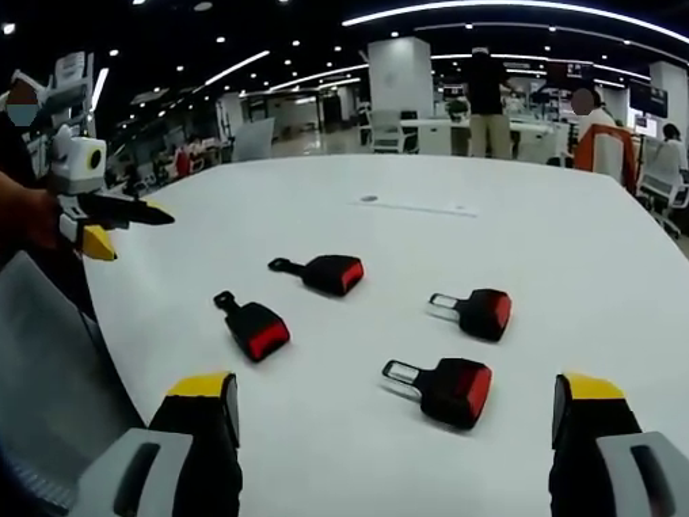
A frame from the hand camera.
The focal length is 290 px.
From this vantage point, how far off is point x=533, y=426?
Roughly 6.3 inches from the viewpoint.

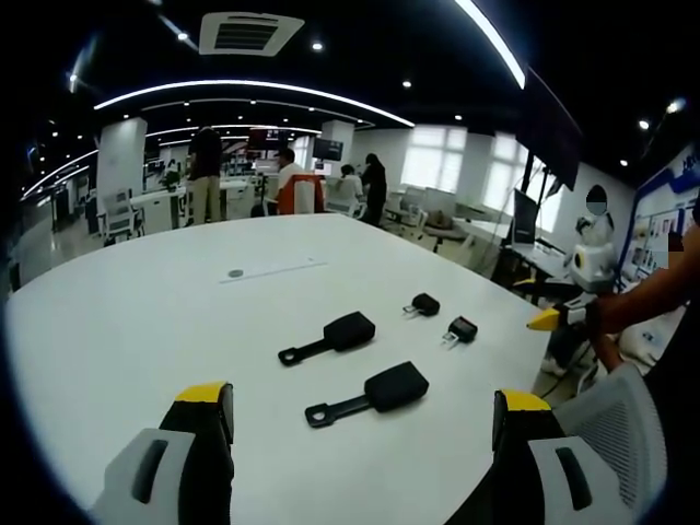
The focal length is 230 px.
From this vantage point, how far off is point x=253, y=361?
Roughly 11.6 inches from the viewpoint.

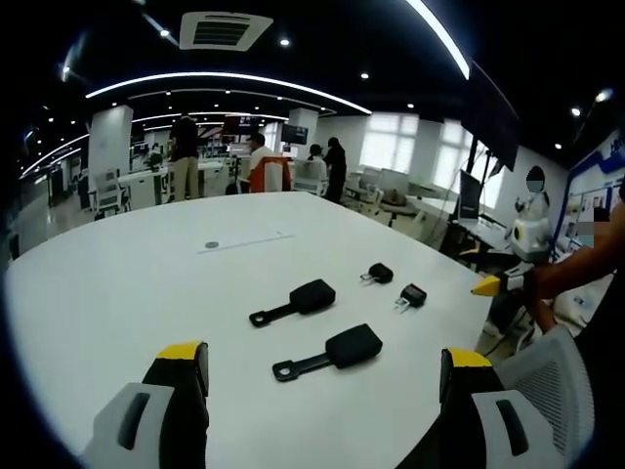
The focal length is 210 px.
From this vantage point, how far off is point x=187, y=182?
Roughly 81.7 inches from the viewpoint.

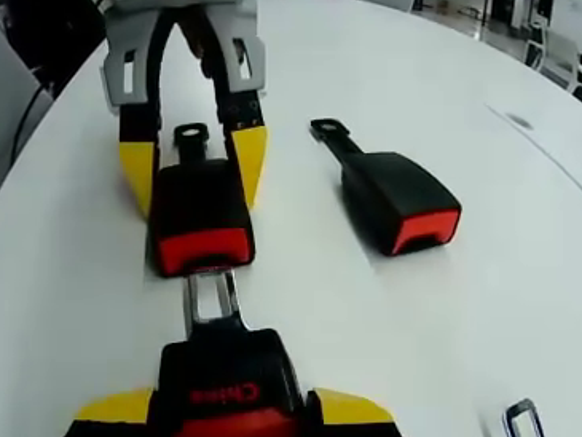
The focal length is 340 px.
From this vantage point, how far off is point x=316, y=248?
Roughly 7.6 inches from the viewpoint.

